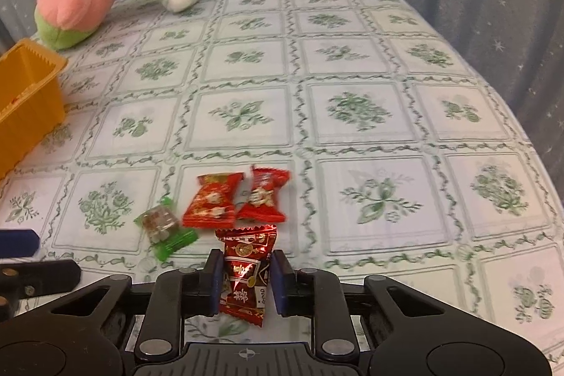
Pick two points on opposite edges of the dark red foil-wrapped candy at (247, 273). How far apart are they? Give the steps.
True size ≈ 4.6 cm
Opposite edges: (246, 227), (249, 323)
Apparent size = sqrt((249 - 246)^2 + (323 - 227)^2) = 96 px
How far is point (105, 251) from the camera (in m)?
0.20
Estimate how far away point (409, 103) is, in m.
0.24
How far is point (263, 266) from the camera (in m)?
0.14
